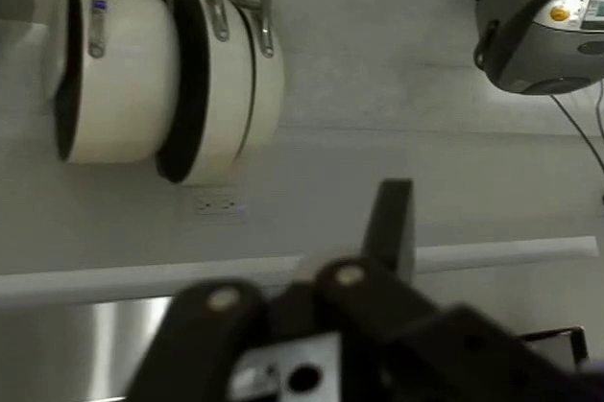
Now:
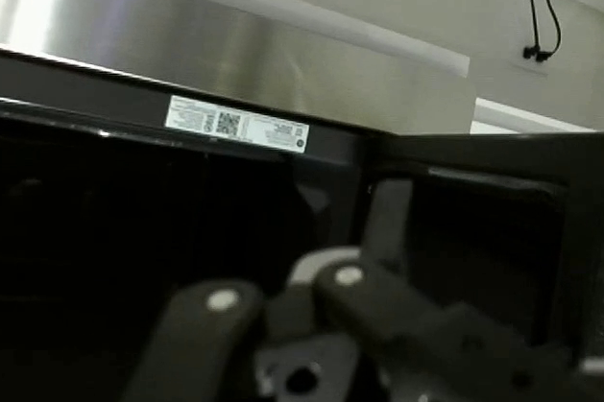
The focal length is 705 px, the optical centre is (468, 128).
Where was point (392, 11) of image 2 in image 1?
[481, 210]
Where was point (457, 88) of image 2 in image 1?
[596, 267]
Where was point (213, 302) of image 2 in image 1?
on the gripper
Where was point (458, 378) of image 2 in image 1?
on the gripper
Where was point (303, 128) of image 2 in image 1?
hidden
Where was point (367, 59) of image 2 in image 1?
[522, 273]
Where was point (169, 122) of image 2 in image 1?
hidden
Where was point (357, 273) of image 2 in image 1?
on the gripper
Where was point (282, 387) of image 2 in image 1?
on the gripper
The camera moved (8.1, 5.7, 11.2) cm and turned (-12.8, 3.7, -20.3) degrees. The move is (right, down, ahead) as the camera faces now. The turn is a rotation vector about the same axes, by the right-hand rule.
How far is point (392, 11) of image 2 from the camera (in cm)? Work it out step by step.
In image 1: (481, 210)
Lens distortion: small
Corrected for the turn = (481, 210) rotated by (12.8, -3.7, 20.3) degrees = (435, 46)
Shift in x = 435 − 392 = 43 px
Pixels from centre = 435 − 468 = -33 px
Depth = (focal length × move right − pixels from centre × move ahead) ÷ shift = (705 × 8.1 − (-33) × 11.2) ÷ 43 = (5710.5 − (-369.6)) ÷ 43 = 6080.1 ÷ 43 = 141.4 cm
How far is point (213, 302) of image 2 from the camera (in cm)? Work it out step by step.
In image 1: it moves with the camera, so can't triangulate
Depth by eye ≈ 10.5 cm
